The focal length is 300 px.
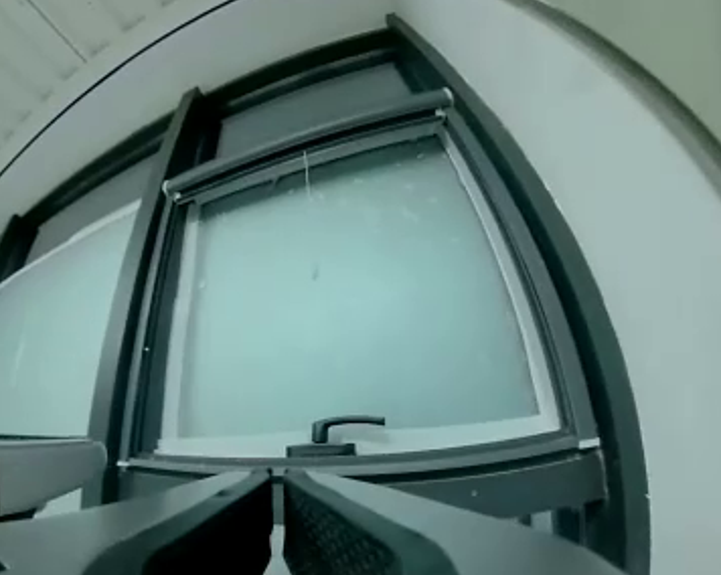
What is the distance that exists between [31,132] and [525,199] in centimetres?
224.7

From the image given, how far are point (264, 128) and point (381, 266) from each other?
86.4cm

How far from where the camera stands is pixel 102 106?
104.7 centimetres

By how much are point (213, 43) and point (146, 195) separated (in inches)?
31.19

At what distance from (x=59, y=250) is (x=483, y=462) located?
170.6 centimetres

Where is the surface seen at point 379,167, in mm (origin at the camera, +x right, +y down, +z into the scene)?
(57, -313, 797)

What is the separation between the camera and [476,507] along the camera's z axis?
36.7cm

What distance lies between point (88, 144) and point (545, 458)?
2118 mm

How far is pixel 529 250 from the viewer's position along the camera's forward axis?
1.713 feet

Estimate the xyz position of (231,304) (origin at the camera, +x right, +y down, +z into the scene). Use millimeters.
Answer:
(-299, 38, 671)

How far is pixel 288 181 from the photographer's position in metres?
0.836

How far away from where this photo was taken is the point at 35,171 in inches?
44.38

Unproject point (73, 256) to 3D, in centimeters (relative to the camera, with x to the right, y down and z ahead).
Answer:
(-116.4, -16.8, 91.6)

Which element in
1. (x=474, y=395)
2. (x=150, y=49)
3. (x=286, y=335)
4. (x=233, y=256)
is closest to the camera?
(x=474, y=395)

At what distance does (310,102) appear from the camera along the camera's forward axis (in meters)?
1.152

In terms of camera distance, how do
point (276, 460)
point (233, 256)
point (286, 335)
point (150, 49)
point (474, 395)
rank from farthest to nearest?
1. point (150, 49)
2. point (233, 256)
3. point (286, 335)
4. point (474, 395)
5. point (276, 460)

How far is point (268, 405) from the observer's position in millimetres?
546

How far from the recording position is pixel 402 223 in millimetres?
699

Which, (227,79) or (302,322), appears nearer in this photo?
(302,322)

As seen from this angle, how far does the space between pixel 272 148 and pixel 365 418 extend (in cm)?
69.2

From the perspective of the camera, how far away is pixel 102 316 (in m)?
0.714

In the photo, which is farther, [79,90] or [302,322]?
[79,90]

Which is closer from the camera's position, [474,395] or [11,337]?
[474,395]
